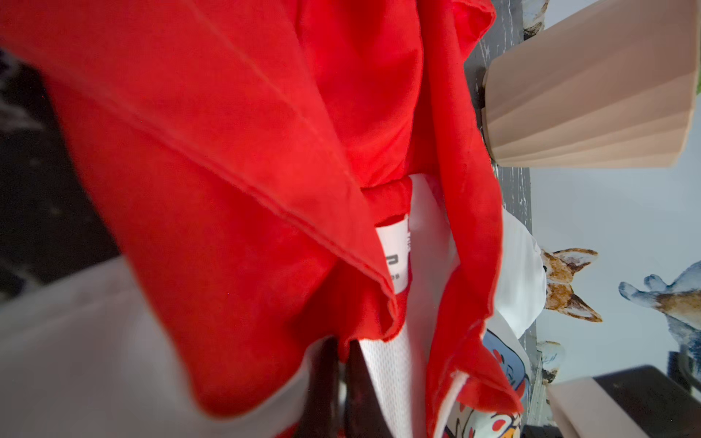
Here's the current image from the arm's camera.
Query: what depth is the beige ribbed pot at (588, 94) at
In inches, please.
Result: Around 7.0 in.
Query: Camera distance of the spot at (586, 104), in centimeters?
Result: Around 18.0 cm.
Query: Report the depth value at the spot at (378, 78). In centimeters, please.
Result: Around 9.2 cm.
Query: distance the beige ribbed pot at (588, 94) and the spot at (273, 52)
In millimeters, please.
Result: Around 231 mm.
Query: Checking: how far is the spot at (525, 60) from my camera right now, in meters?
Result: Around 0.212 m.
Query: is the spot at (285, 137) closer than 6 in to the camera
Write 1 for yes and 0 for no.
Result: 1
